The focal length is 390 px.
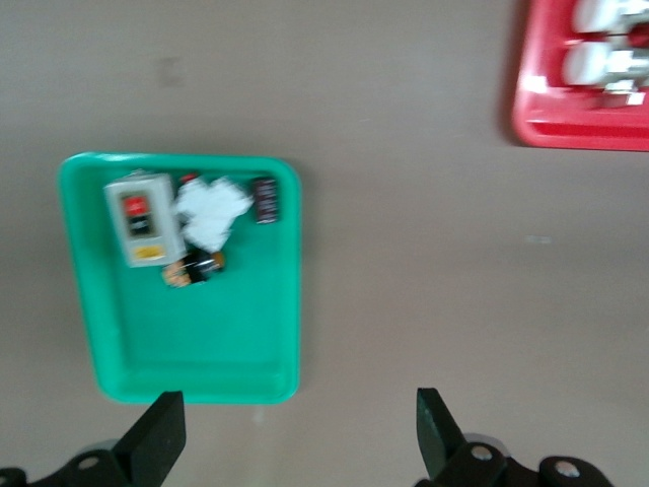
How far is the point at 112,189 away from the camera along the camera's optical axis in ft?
1.35

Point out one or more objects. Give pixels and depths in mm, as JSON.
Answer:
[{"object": "switch box", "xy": [142, 218], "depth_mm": 423}]

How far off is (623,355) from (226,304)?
0.57m

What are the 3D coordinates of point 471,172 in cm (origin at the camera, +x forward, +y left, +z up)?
(46.8, -17.1, 8.9)

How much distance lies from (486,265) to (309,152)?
26.8 centimetres

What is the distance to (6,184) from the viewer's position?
0.46 meters

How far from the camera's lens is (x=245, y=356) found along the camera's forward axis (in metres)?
0.54

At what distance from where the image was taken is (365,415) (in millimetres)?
588

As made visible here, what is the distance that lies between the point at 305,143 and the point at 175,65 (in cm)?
16.1

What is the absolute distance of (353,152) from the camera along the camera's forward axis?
0.46m

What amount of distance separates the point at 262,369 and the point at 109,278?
234 mm

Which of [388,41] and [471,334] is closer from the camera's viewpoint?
[388,41]

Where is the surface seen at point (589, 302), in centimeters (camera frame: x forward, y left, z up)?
(53.3, -35.8, -7.5)

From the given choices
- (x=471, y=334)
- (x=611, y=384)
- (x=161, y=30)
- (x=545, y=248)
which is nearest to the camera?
(x=161, y=30)

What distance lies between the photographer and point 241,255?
1.616ft

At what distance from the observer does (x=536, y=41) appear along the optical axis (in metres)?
0.41

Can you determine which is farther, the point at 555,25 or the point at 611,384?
the point at 611,384

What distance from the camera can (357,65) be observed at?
16.71 inches
